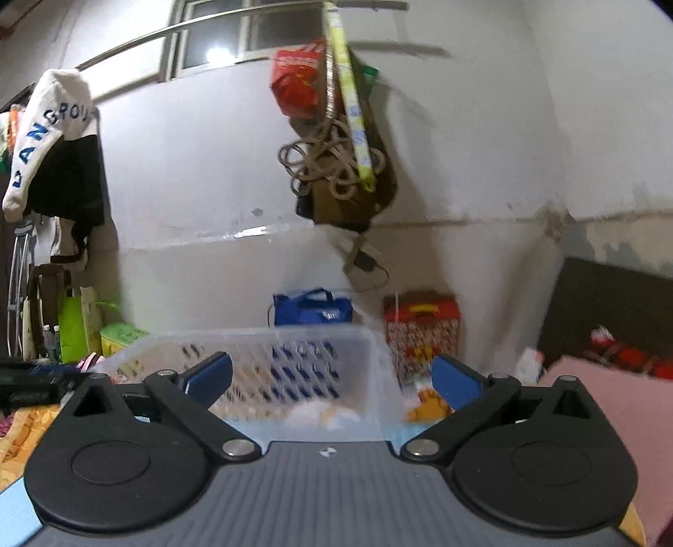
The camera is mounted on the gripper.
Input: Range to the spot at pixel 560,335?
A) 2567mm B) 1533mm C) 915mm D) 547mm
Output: C
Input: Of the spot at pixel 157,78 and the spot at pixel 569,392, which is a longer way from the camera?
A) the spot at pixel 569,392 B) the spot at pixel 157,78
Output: B
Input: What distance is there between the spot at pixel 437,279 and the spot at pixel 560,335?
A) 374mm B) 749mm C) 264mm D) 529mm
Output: D
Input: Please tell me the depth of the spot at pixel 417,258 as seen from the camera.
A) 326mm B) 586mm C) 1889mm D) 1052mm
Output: D
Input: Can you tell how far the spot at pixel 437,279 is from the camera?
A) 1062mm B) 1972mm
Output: A
